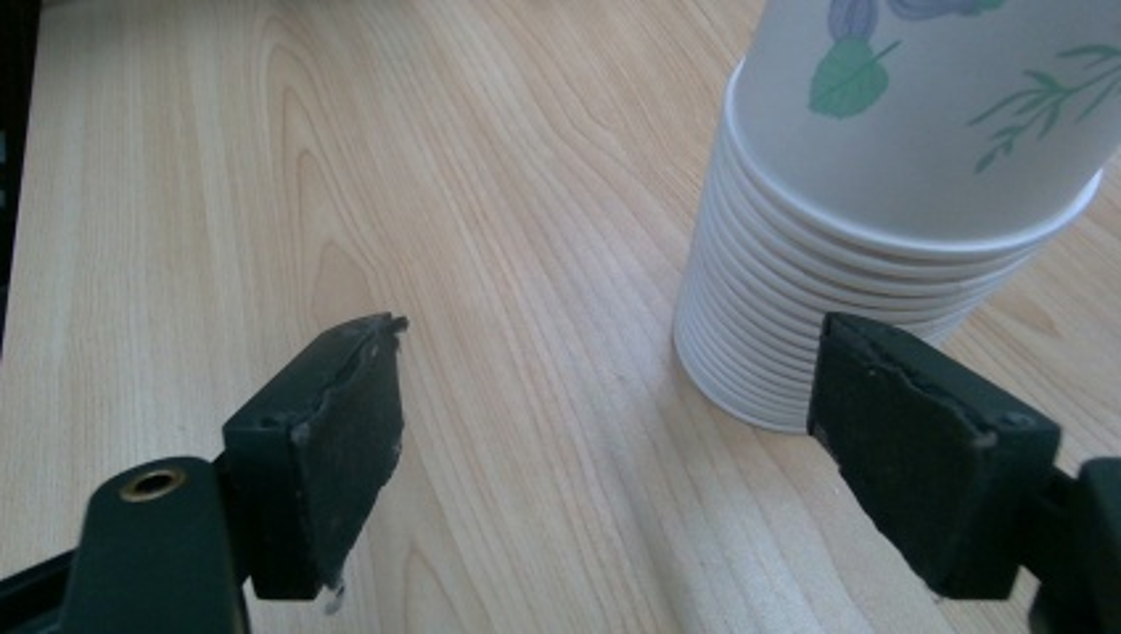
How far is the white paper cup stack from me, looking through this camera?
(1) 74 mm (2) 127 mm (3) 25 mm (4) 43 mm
(2)
